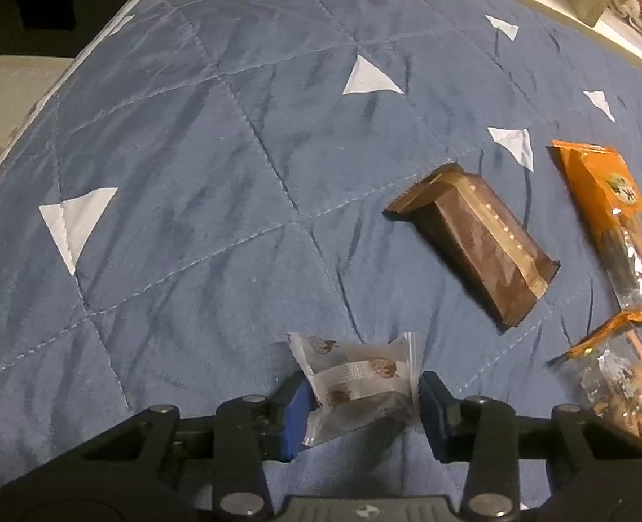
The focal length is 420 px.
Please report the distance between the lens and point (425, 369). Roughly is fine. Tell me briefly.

The range from the camera to point (425, 369) is 0.18 m.

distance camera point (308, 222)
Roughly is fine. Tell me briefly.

Point (308, 222) lies at roughly 0.19 m from the camera.

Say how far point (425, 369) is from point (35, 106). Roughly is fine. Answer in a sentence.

The real-world distance between point (425, 369) and point (35, 106) is approximately 0.28 m.

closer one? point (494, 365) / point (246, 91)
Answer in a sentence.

Looking at point (494, 365) and point (246, 91), the camera sits closer to point (494, 365).

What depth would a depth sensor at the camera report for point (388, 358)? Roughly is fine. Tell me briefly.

The depth at point (388, 358) is 0.15 m.

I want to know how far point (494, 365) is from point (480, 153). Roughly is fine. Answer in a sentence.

Measured point to point, point (494, 365) and point (480, 153) are 0.13 m apart.

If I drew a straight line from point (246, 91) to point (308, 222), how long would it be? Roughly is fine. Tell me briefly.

The estimated distance from point (308, 222) to point (246, 91) is 0.09 m.

